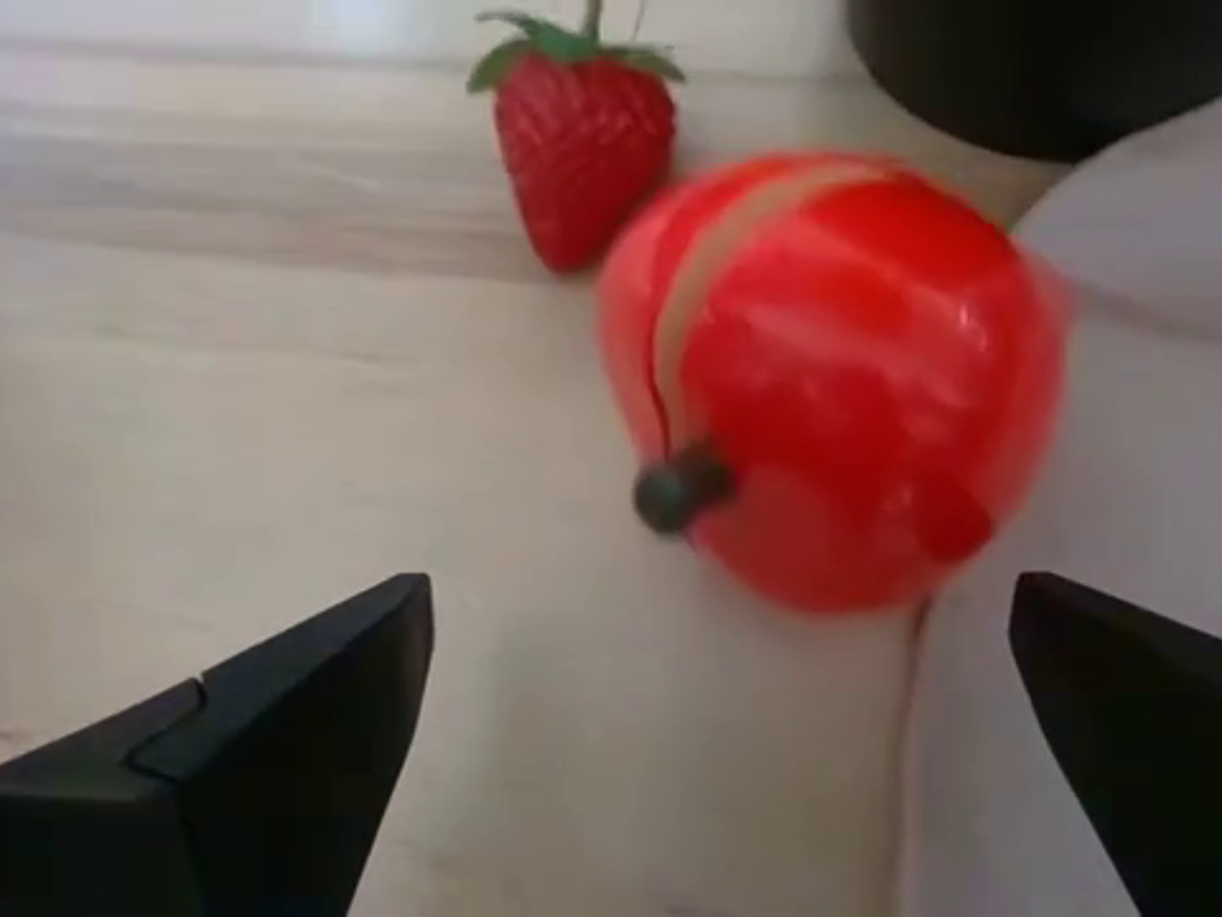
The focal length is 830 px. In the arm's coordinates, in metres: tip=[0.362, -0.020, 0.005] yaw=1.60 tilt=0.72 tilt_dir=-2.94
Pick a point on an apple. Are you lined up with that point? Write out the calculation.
Apple: pixel (831, 380)
Where the gripper would land if lowered vertically: (742, 606)
Gap right in the image ≈ 0.012 m
Gap up in the image ≈ 0.018 m
Image right, in the arm's axes = (cos(yaw), sin(yaw)) = (cos(1.60), sin(1.60)) = (-0.029, 1.000)
Image up, in the arm's axes = (-sin(yaw), cos(yaw)) = (-1.000, -0.029)
Move = gap right * image right + gap up * image up = 0.012 * (-0.029, 1.000) + 0.018 * (-1.000, -0.029) = (-0.018, 0.011) m
New position = tip + move = (0.362, -0.020) + (-0.018, 0.011) = (0.344, -0.009) m
Length of the move = sqrt((-0.018)^2 + 0.011^2) = 0.021 m
Lined up (within 0.02 m)? 0.021 >= 0.02, so no
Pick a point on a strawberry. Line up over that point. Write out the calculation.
Strawberry: pixel (584, 138)
Where the gripper would land if lowered vertically: (742, 606)
Gap right in the image ≈ -0.024 m
Gap up in the image ≈ 0.078 m
Image right, in the arm's axes = (cos(yaw), sin(yaw)) = (cos(1.60), sin(1.60)) = (-0.029, 1.000)
Image up, in the arm's axes = (-sin(yaw), cos(yaw)) = (-1.000, -0.029)
Move = gap right * image right + gap up * image up = -0.024 * (-0.029, 1.000) + 0.078 * (-1.000, -0.029) = (-0.077, -0.026) m
New position = tip + move = (0.362, -0.020) + (-0.077, -0.026) = (0.285, -0.046) m
Length of the move = sqrt((-0.077)^2 + (-0.026)^2) = 0.081 m
Lined up already (within 0.02 m)? 0.081 >= 0.02, so no
